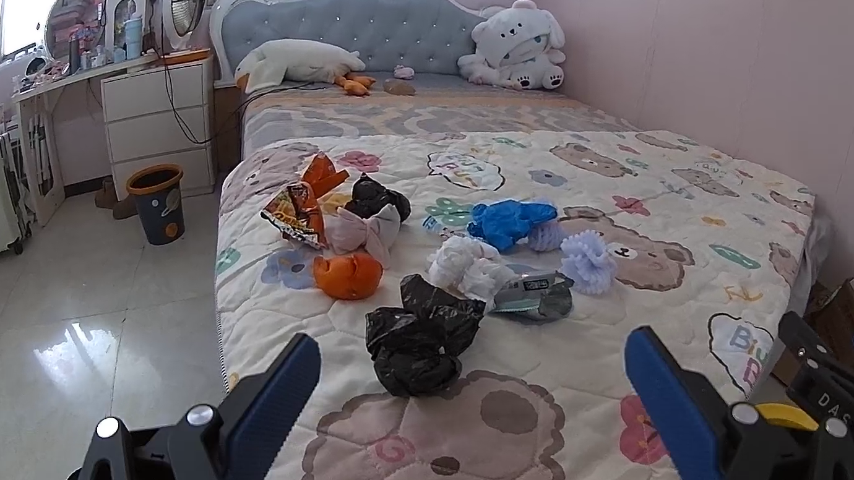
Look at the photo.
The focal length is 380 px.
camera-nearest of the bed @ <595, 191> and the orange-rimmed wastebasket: The bed.
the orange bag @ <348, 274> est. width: 4.4 cm.
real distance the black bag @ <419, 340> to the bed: 60.0 cm.
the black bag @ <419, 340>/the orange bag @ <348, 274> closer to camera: The black bag.
